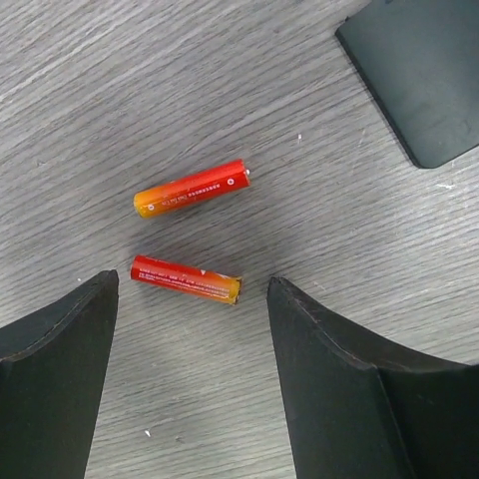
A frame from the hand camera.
The lateral offset of the battery at (x=221, y=180) from the gripper fingertips is 1.0 cm to the right.
Projected onto the approach axis, the distance from the fingertips to the battery at (x=221, y=180) comes to 2.1 cm.
Relative to my fingers, the small black cover at (x=435, y=62) is on my right.
The forward distance from the fingertips along the gripper's pointing direction to the small black cover at (x=435, y=62) is 3.8 cm.
